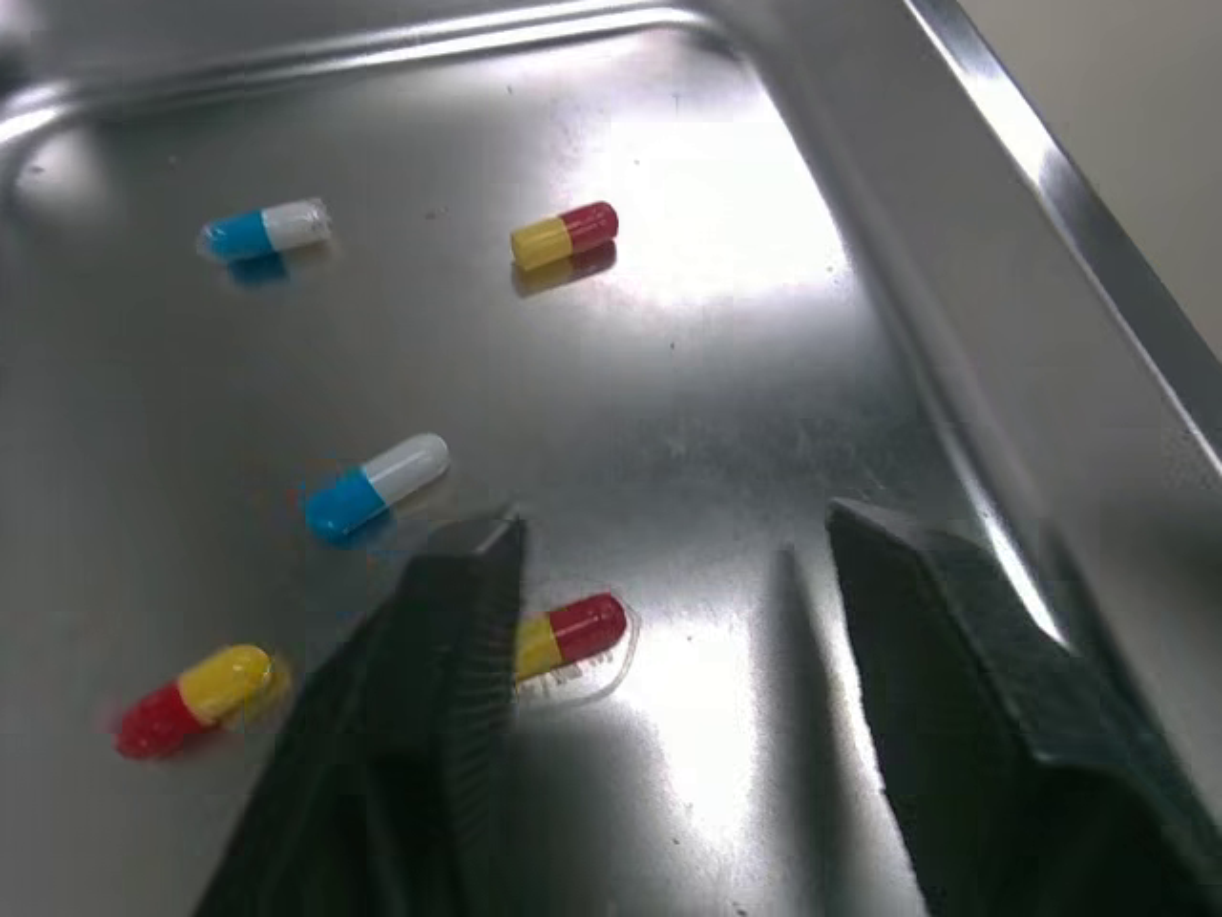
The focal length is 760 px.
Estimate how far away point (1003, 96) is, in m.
0.12
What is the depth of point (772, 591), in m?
0.11
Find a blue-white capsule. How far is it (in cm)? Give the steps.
Location: (363, 495)
Edges: (312, 526), (441, 441)
Size in the image = sqrt((441 - 312)^2 + (526 - 441)^2) = 154 px
Physical size: about 2.3 cm
Distance from the camera = focal length * physical size / size in the image = 760 * 2.3 / 154 = 11.4 cm
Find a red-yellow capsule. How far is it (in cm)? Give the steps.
Location: (579, 230)
Edges: (514, 252), (617, 218)
Size in the image = sqrt((617 - 514)^2 + (252 - 218)^2) = 108 px
Physical size: about 2.0 cm
Distance from the camera = focal length * physical size / size in the image = 760 * 2.0 / 108 = 14.1 cm
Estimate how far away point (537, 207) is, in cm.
14.2
